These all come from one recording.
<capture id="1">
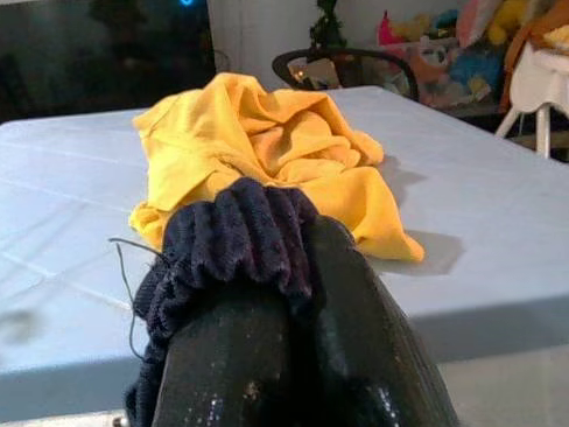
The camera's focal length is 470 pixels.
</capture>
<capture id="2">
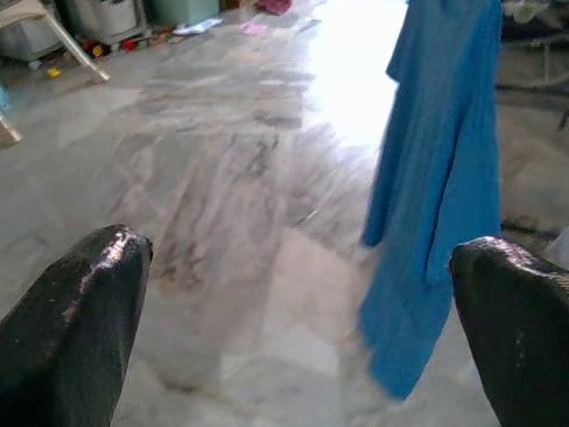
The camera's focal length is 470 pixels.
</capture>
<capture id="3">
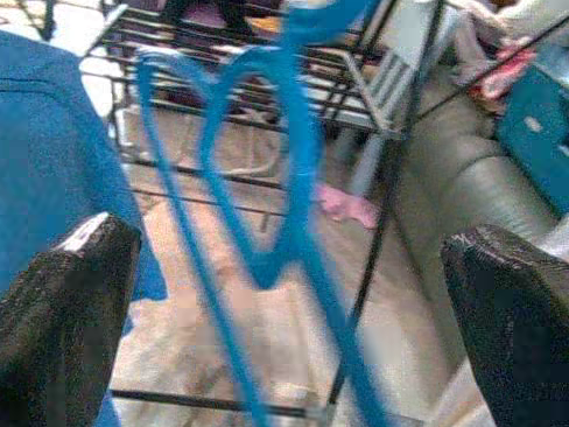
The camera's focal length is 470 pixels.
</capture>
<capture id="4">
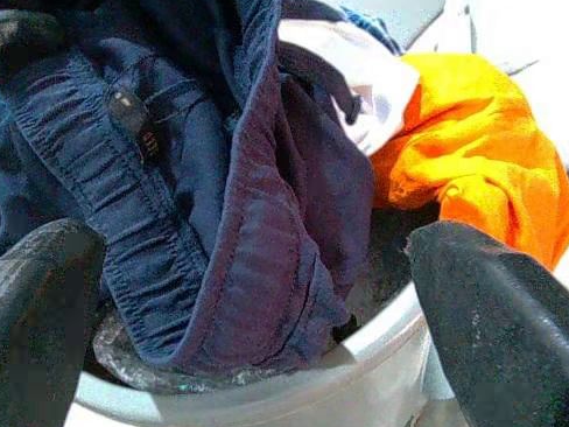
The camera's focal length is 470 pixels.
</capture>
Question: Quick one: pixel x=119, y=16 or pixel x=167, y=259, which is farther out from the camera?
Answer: pixel x=119, y=16

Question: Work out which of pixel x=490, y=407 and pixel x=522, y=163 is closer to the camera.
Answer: pixel x=490, y=407

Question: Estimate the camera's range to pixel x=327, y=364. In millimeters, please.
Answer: 191

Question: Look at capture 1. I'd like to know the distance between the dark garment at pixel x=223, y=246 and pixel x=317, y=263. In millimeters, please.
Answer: 15

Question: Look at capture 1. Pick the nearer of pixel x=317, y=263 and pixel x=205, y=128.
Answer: pixel x=317, y=263

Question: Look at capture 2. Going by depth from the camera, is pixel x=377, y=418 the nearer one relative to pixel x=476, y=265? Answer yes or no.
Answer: no

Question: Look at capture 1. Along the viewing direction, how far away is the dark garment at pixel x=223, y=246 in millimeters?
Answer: 69

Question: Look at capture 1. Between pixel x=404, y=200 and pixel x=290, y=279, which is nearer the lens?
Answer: pixel x=290, y=279

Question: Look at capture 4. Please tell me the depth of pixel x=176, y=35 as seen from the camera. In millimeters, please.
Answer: 217

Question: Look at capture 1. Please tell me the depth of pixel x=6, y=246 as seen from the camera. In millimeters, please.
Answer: 369

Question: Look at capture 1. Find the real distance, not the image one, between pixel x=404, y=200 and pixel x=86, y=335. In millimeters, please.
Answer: 276

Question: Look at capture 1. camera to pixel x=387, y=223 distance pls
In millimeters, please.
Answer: 304

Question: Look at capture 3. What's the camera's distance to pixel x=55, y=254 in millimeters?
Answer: 74

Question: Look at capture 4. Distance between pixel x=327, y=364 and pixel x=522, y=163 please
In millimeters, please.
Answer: 143

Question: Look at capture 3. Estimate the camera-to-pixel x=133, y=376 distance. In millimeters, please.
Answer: 837

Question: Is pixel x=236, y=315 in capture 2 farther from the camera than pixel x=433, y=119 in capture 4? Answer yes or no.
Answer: yes

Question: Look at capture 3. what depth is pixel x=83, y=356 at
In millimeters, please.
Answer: 72

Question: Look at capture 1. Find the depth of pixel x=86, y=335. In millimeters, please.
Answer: 255

